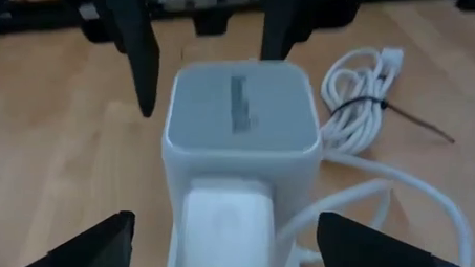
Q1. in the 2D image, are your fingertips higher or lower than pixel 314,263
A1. Higher.

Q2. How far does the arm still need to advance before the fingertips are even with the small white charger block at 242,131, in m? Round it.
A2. Approx. 0.03 m.

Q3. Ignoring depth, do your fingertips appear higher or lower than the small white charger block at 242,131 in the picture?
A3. Lower.

